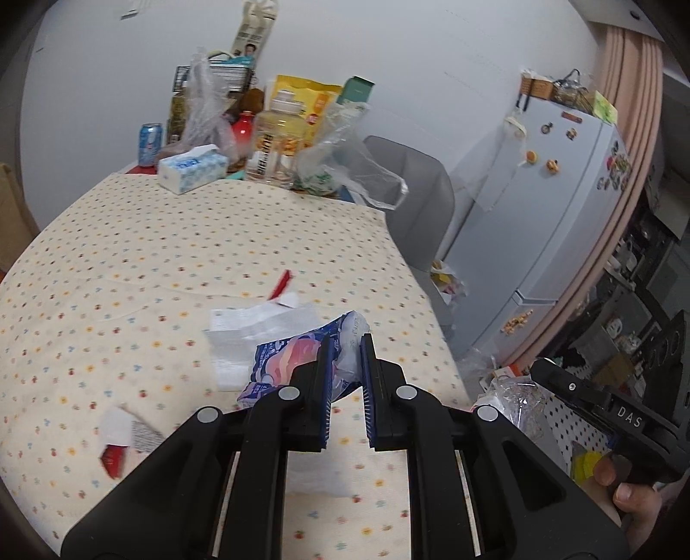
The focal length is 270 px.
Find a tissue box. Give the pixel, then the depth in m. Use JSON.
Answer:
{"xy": [192, 168], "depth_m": 0.426}

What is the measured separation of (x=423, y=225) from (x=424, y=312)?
0.75 meters

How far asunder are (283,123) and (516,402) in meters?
0.59

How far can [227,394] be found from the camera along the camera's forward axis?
0.658 ft

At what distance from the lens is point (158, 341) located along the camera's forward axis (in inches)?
8.24

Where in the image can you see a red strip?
(280,284)

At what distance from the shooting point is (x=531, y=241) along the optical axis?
90.0cm

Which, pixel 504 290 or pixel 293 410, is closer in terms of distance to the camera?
pixel 293 410

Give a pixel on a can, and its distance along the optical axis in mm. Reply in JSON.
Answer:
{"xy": [148, 144], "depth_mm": 463}

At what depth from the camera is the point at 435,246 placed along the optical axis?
3.506 feet

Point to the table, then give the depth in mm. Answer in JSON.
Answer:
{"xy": [129, 258], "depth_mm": 270}

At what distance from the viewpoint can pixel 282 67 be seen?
28.55 inches

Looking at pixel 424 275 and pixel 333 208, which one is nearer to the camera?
pixel 333 208

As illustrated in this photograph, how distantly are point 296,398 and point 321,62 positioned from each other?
3.477 feet

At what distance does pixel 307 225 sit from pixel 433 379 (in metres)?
0.34

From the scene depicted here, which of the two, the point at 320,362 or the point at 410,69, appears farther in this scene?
the point at 410,69

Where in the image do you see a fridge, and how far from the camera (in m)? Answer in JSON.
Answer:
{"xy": [551, 215], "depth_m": 0.799}

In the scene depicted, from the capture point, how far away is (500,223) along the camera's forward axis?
1059mm

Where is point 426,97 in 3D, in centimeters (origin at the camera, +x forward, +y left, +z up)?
(88.1, -34.0, 74.1)

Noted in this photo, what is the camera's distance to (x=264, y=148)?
483mm

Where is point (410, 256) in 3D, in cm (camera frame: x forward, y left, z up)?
(112.3, -28.4, 8.5)

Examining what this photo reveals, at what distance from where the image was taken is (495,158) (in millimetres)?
1050
